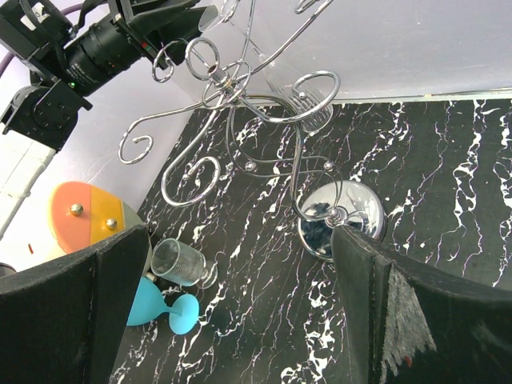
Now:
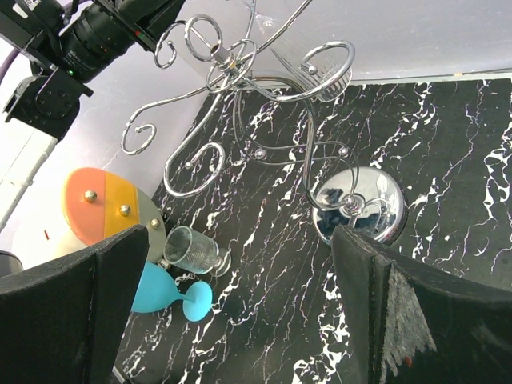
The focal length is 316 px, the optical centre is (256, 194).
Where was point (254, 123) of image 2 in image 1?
[239, 139]
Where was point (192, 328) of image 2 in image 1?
[178, 341]
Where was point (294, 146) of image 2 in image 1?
[279, 160]
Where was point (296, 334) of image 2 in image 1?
[283, 343]
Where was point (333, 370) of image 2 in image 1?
[319, 375]
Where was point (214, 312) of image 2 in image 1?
[201, 324]
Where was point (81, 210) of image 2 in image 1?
[67, 223]
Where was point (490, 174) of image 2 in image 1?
[459, 185]
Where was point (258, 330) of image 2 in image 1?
[245, 340]
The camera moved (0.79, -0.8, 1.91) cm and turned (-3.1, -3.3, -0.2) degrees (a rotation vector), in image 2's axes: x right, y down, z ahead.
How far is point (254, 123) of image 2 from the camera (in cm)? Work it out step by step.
In image 1: (239, 139)
Lens distortion: small
Corrected for the turn = (239, 139) rotated by (3.1, 3.3, 0.2) degrees = (257, 121)
Shift in x = 257 - 254 = 3 px, too small to triangulate
Depth by eye ≈ 73.4 cm
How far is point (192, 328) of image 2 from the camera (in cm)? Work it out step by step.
In image 1: (178, 341)
Lens distortion: small
Corrected for the turn = (178, 341) rotated by (3.1, 3.3, 0.2) degrees = (198, 319)
Shift in y = 319 - 328 = -9 px, too small to triangulate
Depth by eye ≈ 58.0 cm
